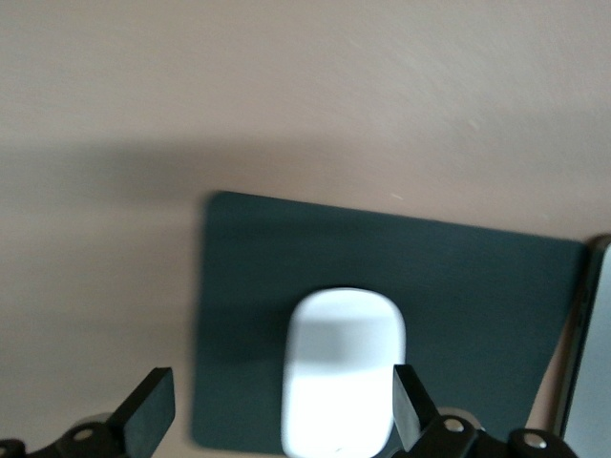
Query: Along the approach direction, how far is the phone past the fingertips?
Result: About 51 millimeters
Query: Check the distance from my fingertips to the mouse.
Result: About 39 millimeters
Query: Calculate the tool-frame translation, excluding approach, that aligns the gripper with the phone.
Result: Right by 174 millimeters, down by 57 millimeters
